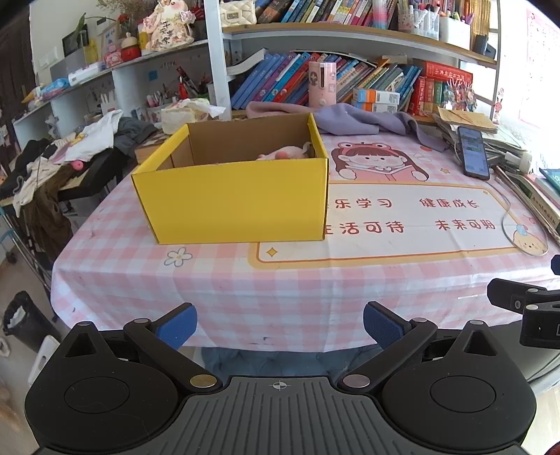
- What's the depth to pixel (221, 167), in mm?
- 272 millimeters
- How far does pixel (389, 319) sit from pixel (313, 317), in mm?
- 242 millimeters
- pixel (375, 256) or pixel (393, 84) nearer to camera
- pixel (375, 256)
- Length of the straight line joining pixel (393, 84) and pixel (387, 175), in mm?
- 468 millimeters
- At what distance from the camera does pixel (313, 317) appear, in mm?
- 339 millimeters
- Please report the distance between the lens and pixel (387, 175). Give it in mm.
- 482 millimeters
